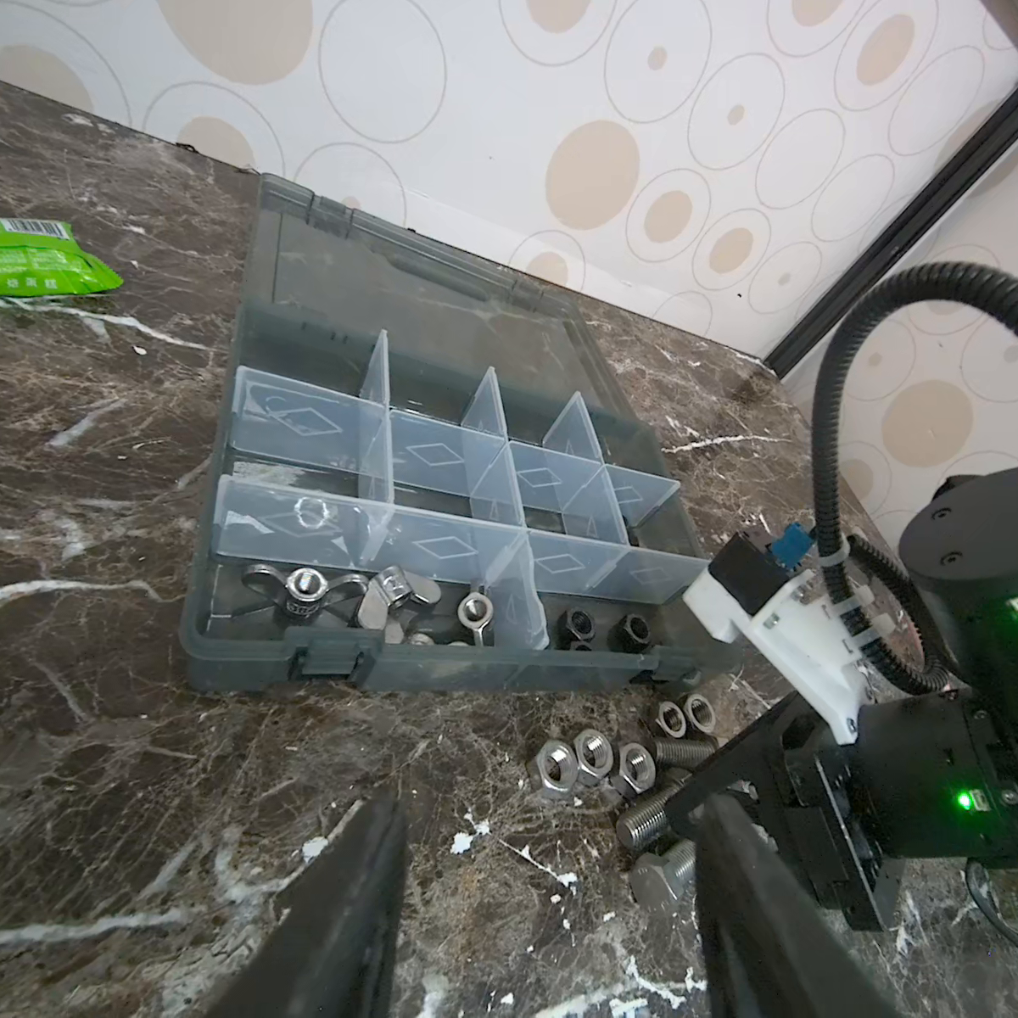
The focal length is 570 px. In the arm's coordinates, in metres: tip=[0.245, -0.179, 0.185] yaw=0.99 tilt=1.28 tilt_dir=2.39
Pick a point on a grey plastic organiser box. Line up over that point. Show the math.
Grey plastic organiser box: at (427, 464)
Spot straight below the gripper: (294, 979)
Error right in the image ~ 0.004 m
Error up in the image ~ 0.230 m
Image right, in the arm's axes = (cos(yaw), sin(yaw)) = (cos(0.99), sin(0.99)) = (0.549, 0.836)
Image up, in the arm's axes = (-sin(yaw), cos(yaw)) = (-0.836, 0.549)
Move = error right * image right + error up * image up = 0.004 * (0.549, 0.836) + 0.230 * (-0.836, 0.549) = (-0.190, 0.130) m
New position = tip + move = (0.245, -0.179) + (-0.190, 0.130) = (0.055, -0.049) m
Length of the move = sqrt((-0.190)**2 + 0.130**2) = 0.230 m
Lined up already (within 0.02 m)? 0.230 >= 0.02, so no
